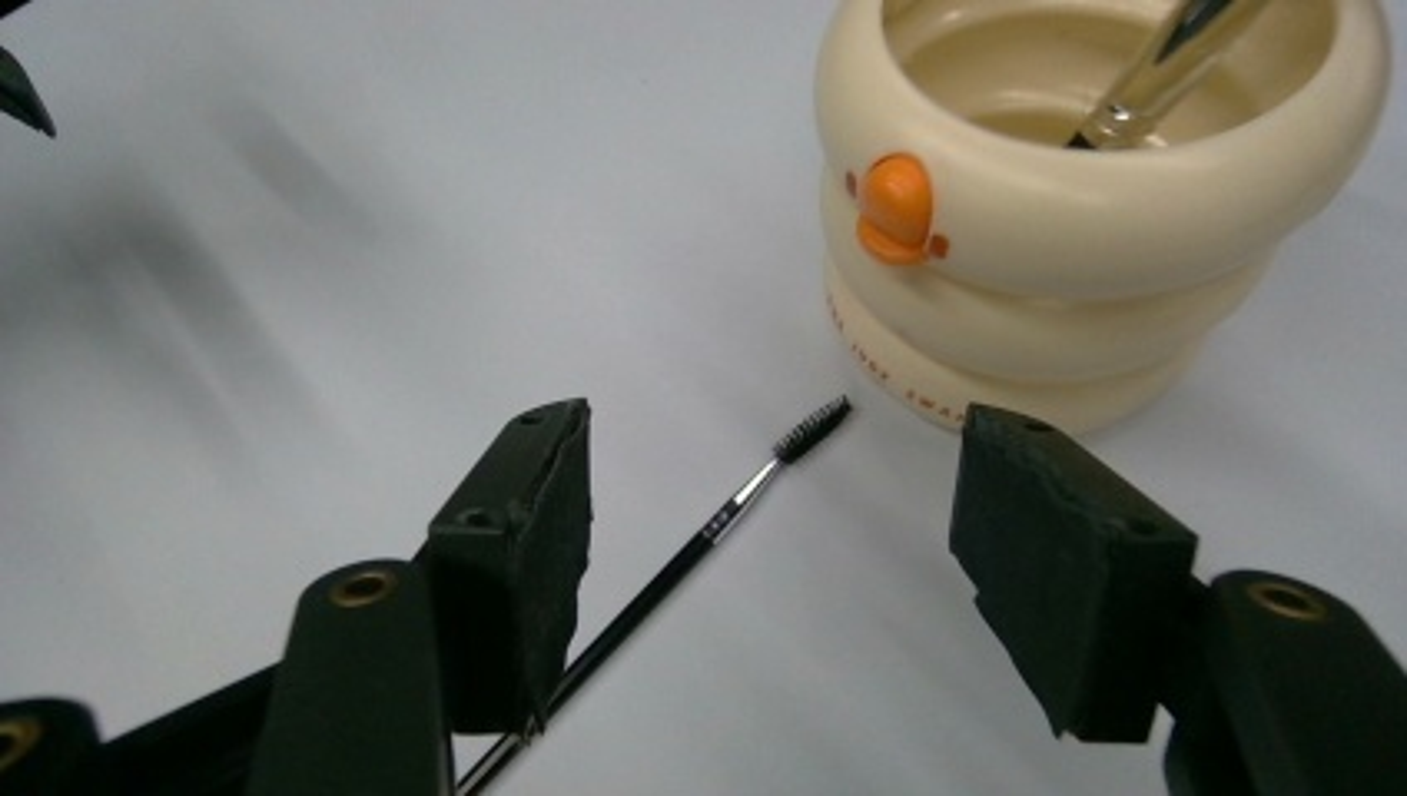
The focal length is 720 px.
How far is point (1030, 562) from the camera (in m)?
0.081
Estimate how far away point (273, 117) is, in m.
0.329
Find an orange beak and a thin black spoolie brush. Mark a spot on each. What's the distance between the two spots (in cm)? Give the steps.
Orange beak: at (894, 203), depth ≈ 13.0 cm
Thin black spoolie brush: at (698, 548), depth ≈ 20.0 cm
Offset across the image ≈ 8.5 cm
Depth offset = 20.0 - 13.0 = 7.0 cm
Total distance = √(offset across the image² + depth offset²) = √(8.5² + 7.0²) = 11.0 cm
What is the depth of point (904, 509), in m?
0.195
